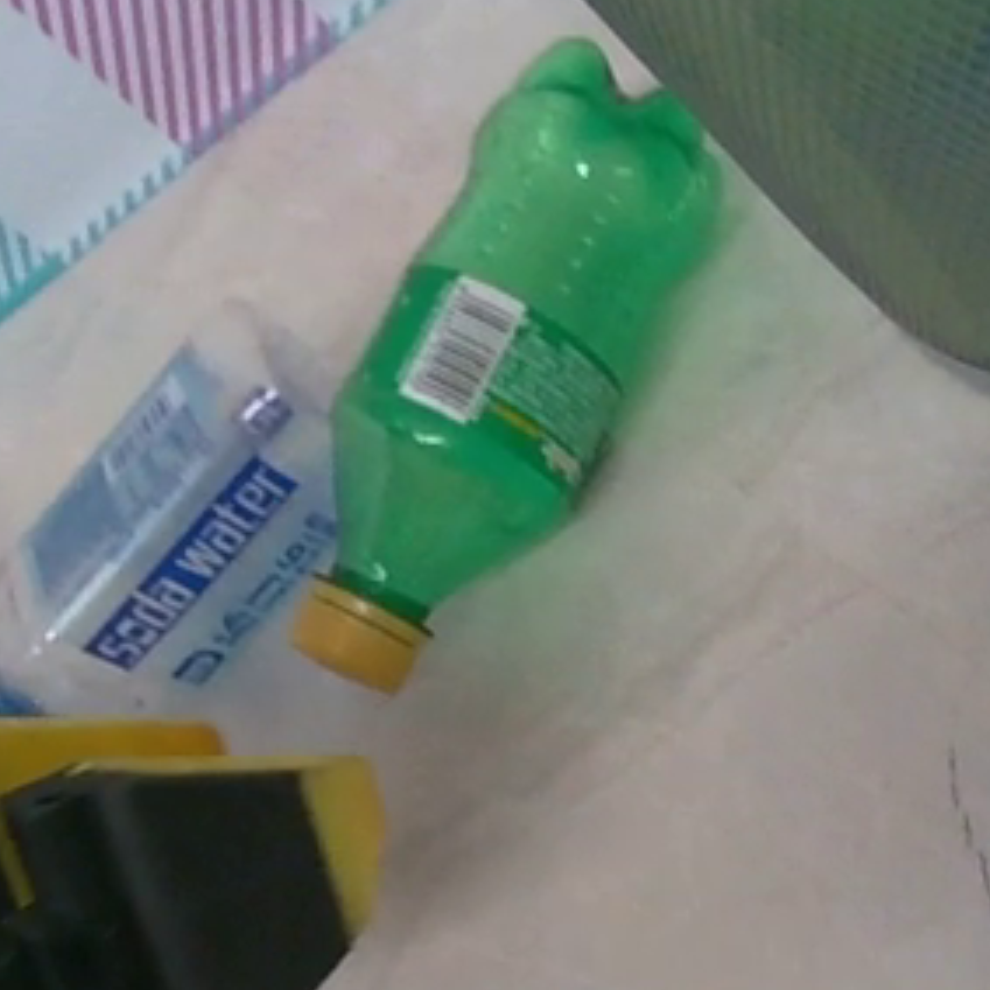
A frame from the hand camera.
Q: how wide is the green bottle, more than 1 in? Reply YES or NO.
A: YES
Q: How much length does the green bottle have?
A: 6.1 in
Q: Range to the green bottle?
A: 12.1 in
